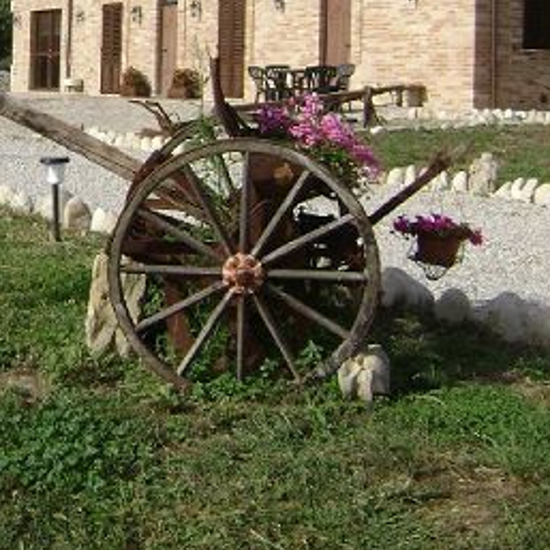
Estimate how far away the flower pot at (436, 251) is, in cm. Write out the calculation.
Opposite edges: (414, 251), (462, 251)
Physical size: about 20.6 cm
Apparent size = 462 - 414 = 48 px
Focal length: about 1210 px
Depth = focal length * physical size / apparent size = 1210 * 20.6 / 48 = 519.3 cm
